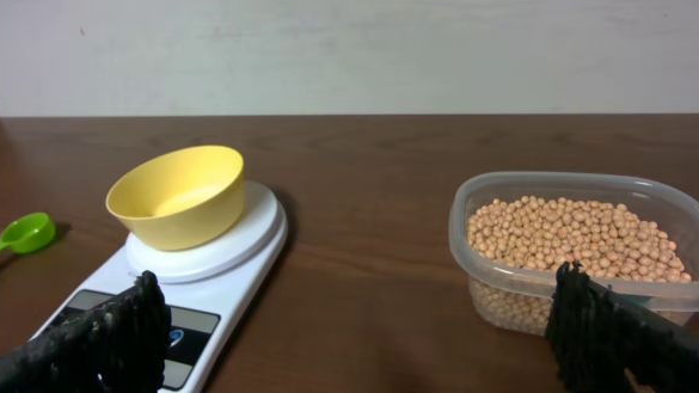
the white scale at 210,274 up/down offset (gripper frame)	127 mm down
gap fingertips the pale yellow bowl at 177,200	334 mm
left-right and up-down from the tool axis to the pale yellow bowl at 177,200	174 mm left, 109 mm down
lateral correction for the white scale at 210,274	Left
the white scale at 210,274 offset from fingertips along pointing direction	174 mm
